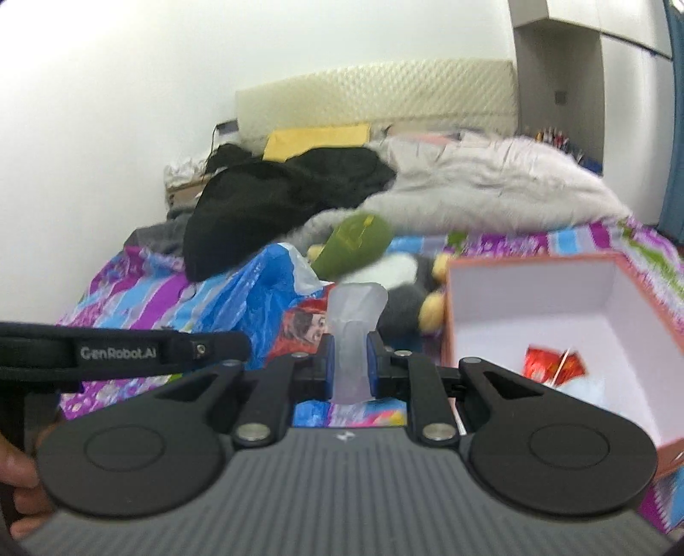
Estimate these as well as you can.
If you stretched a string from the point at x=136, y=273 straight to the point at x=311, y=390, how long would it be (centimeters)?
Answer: approximately 98.6 cm
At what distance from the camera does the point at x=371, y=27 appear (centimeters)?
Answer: approximately 158.6 cm
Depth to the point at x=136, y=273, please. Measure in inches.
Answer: approximately 32.8 in
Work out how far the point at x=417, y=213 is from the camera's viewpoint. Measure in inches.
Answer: approximately 28.0 in
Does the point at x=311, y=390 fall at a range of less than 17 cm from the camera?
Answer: yep
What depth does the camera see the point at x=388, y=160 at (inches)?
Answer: approximately 42.3 in
